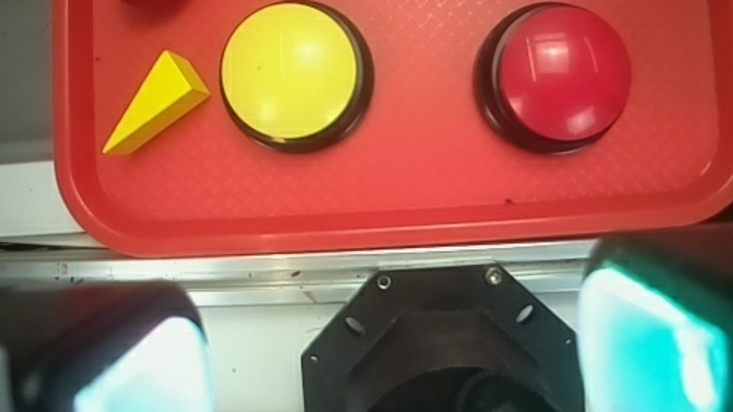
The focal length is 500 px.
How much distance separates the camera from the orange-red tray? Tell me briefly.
From where the picture was taken, the orange-red tray is about 28.8 centimetres away.
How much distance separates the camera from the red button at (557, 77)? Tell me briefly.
From where the picture was taken, the red button at (557, 77) is about 25.8 centimetres away.
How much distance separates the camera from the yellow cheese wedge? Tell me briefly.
From where the picture was taken, the yellow cheese wedge is about 27.1 centimetres away.
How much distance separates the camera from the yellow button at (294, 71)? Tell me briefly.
From where the picture was taken, the yellow button at (294, 71) is about 26.1 centimetres away.
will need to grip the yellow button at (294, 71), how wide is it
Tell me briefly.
The yellow button at (294, 71) has a width of 8.2 centimetres.
